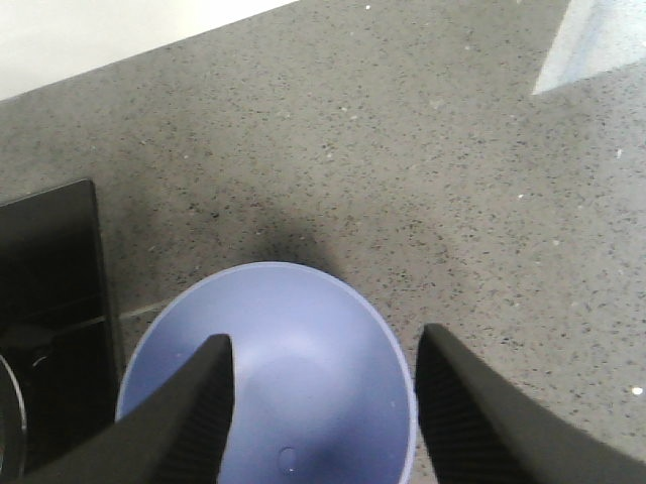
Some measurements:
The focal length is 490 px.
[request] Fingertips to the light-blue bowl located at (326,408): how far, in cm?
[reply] 20.1 cm.
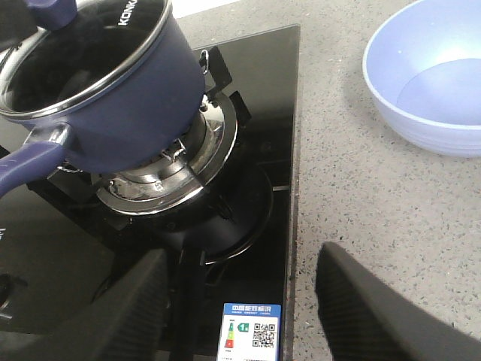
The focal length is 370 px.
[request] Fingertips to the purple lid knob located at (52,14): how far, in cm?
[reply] 26.0 cm.
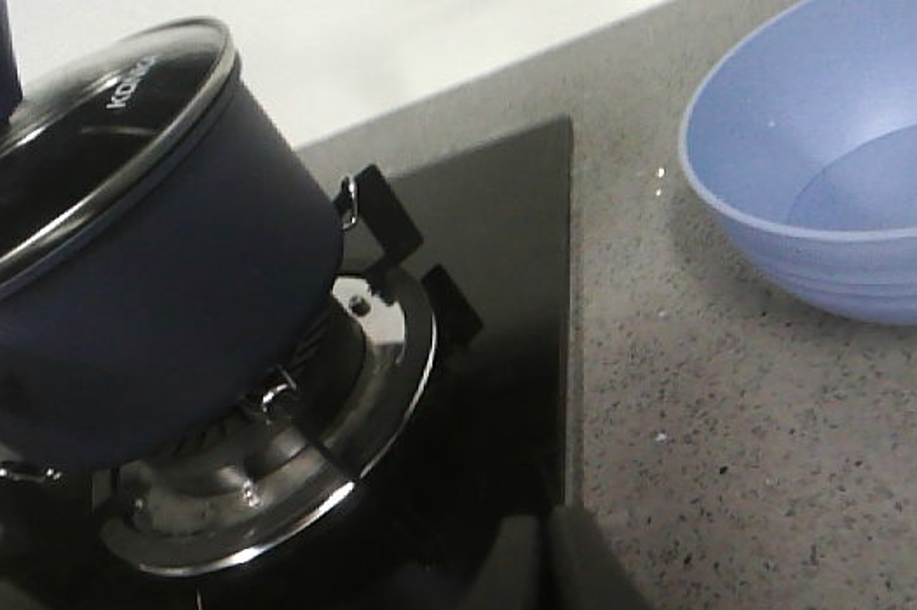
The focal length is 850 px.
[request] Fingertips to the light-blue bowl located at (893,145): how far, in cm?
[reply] 27.8 cm.
